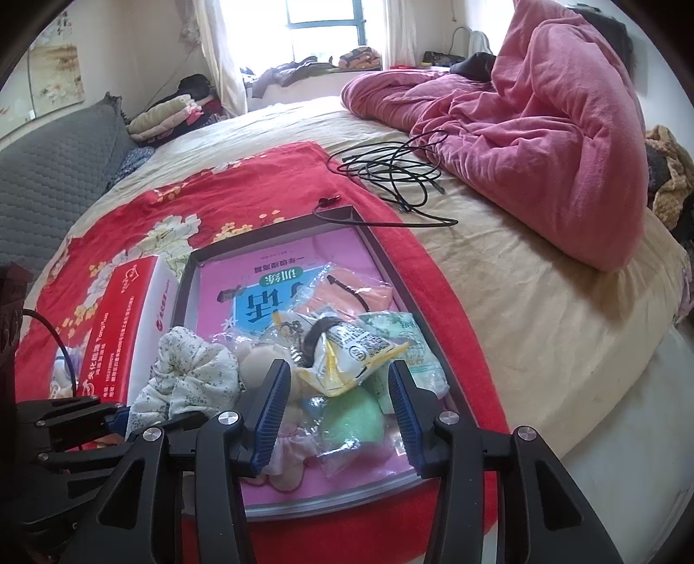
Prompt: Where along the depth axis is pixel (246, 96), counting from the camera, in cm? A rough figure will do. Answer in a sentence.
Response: The depth of pixel (246, 96) is 178 centimetres.

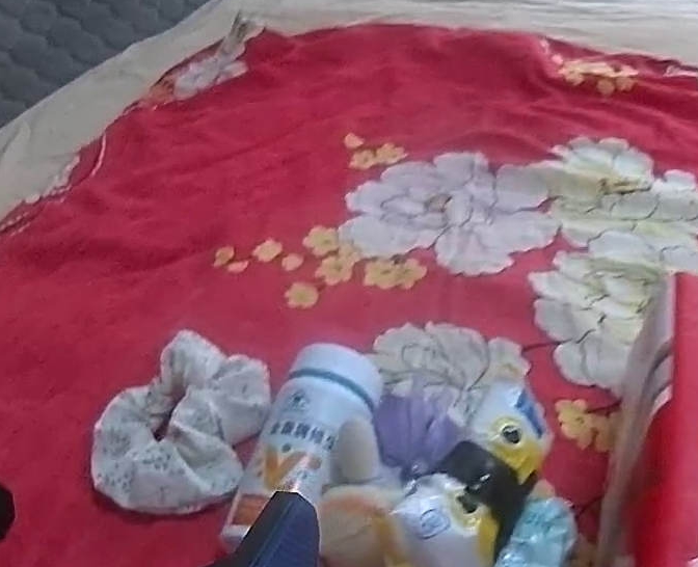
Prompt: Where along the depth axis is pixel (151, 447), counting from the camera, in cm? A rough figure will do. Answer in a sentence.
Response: The depth of pixel (151, 447) is 30 centimetres.

